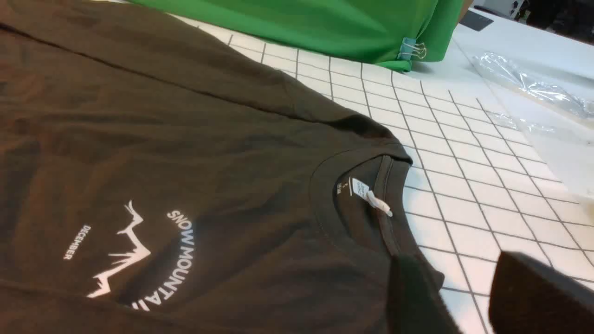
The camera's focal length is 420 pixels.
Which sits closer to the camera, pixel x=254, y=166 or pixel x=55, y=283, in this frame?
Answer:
Closer: pixel x=55, y=283
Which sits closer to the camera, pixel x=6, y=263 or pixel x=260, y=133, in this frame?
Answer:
Closer: pixel x=6, y=263
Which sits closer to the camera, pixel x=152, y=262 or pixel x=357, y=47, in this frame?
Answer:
Closer: pixel x=152, y=262
